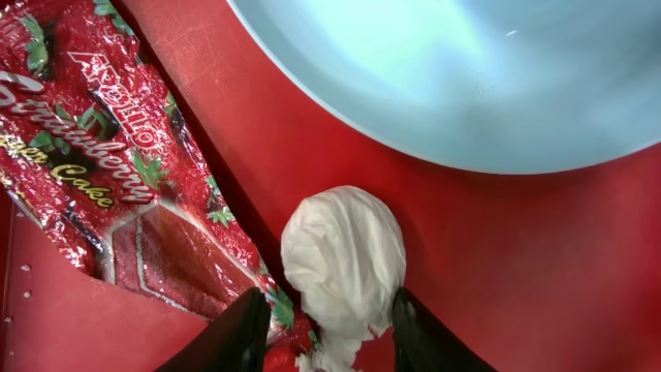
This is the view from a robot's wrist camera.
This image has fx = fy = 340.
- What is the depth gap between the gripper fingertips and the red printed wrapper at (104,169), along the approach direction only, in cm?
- approx. 2.3 cm
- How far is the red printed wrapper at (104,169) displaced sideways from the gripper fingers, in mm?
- left: 69 mm
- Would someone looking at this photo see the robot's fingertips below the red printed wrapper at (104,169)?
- yes
